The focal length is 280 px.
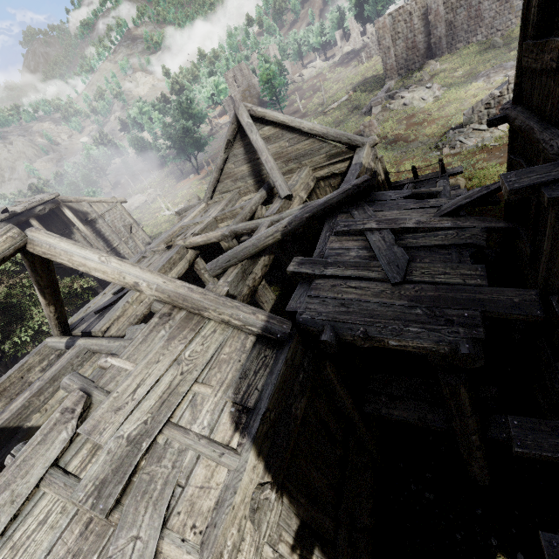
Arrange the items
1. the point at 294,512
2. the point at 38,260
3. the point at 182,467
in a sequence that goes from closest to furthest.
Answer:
the point at 182,467 → the point at 294,512 → the point at 38,260

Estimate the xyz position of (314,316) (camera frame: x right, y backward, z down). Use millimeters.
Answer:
(592, -4680, 622)

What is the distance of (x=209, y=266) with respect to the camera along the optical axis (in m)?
7.45

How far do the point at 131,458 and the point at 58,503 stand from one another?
2.67ft

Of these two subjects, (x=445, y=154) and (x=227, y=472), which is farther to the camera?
(x=445, y=154)

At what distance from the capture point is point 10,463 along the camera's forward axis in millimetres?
3096

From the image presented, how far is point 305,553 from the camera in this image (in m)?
3.98

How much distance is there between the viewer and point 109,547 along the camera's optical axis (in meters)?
2.80

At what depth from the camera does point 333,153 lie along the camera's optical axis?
444 inches

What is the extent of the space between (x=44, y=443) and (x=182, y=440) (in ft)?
5.08

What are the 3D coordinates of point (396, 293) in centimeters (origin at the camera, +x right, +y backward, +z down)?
(192, -457, 24)

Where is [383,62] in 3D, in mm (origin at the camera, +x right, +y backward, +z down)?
(12090, -32375, -25141)

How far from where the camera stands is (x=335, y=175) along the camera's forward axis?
39.0ft

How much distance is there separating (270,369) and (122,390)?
2015 mm

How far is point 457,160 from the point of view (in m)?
16.6

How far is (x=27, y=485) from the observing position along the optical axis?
9.79 ft

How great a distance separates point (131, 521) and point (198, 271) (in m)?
9.38

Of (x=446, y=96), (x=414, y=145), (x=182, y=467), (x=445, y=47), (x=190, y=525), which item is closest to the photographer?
(x=190, y=525)

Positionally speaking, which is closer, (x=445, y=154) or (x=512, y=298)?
(x=512, y=298)

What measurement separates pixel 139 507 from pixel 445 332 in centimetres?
423

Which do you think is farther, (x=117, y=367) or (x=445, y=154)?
(x=445, y=154)

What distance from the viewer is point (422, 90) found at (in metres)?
24.4

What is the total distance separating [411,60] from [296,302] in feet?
129
